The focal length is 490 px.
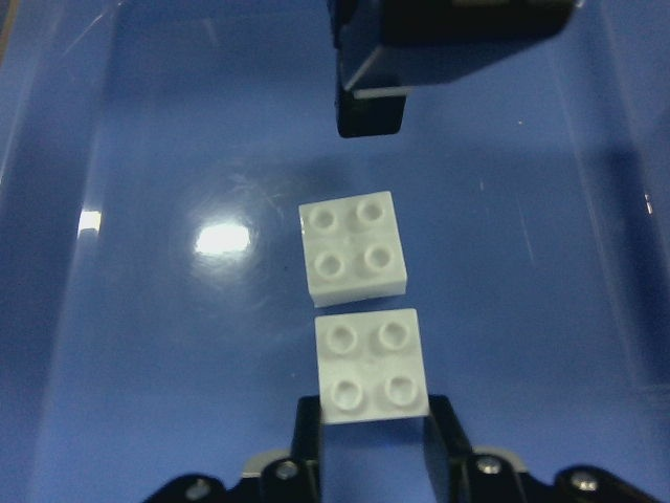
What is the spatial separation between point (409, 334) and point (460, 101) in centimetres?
10.3

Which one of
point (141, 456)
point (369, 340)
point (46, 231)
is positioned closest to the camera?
point (369, 340)

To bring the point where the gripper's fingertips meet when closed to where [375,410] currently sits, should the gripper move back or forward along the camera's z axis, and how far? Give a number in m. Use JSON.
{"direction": "back", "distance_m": 0.025}

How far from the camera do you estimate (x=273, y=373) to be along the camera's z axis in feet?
0.544

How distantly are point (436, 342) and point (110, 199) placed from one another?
0.451 feet

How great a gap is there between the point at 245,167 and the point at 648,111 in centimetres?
15.2

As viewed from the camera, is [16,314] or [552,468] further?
[16,314]

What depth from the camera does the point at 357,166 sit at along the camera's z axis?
18.8cm

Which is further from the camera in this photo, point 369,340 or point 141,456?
point 141,456

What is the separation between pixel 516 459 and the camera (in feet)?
0.369

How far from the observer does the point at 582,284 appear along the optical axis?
0.542 feet

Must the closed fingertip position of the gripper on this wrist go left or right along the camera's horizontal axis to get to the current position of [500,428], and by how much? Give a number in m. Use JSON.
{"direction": "right", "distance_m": 0.040}

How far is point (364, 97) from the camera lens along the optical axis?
0.154 m

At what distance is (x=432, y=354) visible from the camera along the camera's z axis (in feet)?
0.533

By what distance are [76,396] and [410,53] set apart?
0.528 ft

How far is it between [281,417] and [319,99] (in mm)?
124

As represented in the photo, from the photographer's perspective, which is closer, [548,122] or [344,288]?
[344,288]

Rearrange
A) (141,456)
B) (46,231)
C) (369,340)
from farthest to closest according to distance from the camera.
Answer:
(46,231)
(141,456)
(369,340)

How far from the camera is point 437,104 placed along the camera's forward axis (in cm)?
19.3

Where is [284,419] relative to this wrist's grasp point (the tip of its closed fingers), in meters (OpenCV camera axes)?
(-0.029, -0.002, 0.000)

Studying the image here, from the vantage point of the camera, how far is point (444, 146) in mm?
187

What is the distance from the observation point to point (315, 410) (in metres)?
0.136

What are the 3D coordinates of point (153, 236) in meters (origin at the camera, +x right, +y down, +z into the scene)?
(-0.071, -0.006, 0.187)

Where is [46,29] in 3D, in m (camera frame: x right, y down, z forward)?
(-0.119, -0.091, 0.198)

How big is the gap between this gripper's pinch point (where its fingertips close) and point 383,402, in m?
0.029

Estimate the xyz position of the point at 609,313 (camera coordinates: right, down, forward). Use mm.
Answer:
(91, 21, 161)
